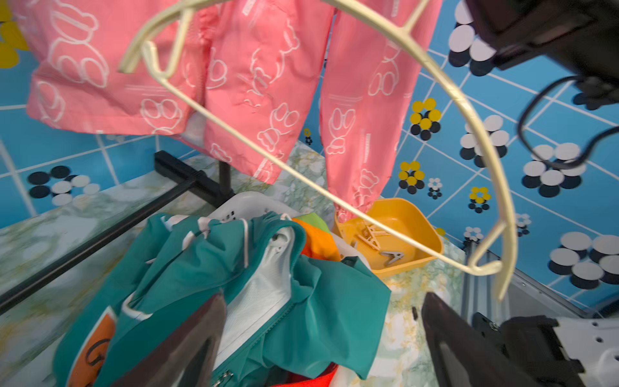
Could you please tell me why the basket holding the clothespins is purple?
The basket is actually yellow-orange rather than purple.

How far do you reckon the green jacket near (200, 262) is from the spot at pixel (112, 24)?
23.3 centimeters.

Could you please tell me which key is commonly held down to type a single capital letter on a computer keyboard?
The Shift key

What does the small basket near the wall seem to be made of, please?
Plastic

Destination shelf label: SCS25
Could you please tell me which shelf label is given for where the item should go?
The given destination shelf label is SCS25.

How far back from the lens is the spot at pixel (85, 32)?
20.1 centimeters.

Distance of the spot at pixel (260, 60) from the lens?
24.2 centimeters.

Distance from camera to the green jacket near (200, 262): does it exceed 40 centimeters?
No.

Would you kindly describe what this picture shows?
A wrist or gripper camera view shows a cream-coloured hanger in front of a pile of clothes, with pink patterned fabric hanging above, a small basket nearby and a tiled wall with flower designs behind.

